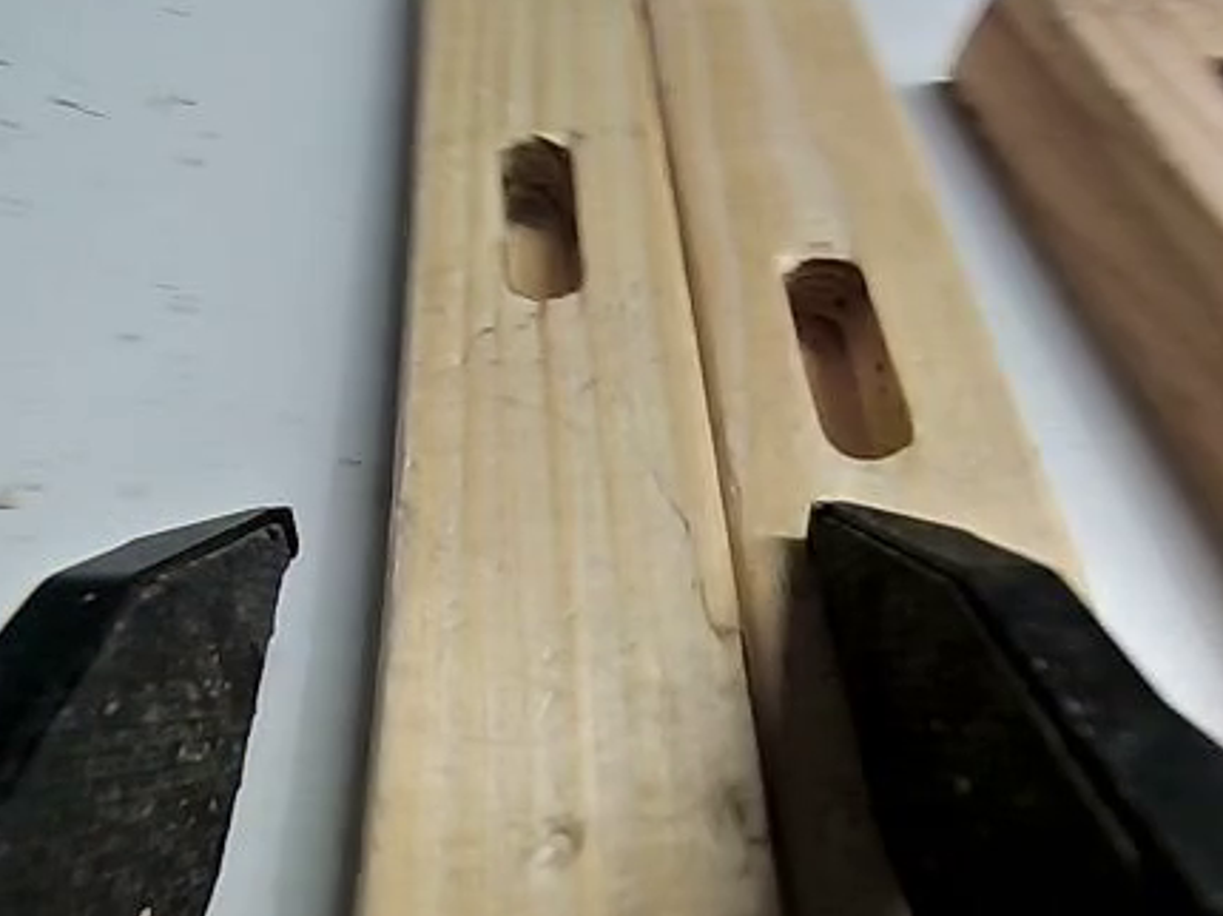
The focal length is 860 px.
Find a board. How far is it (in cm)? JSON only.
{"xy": [854, 382], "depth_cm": 11.1}
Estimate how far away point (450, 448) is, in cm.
10.0
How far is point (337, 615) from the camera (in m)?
0.102
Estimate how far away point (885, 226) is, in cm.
11.6
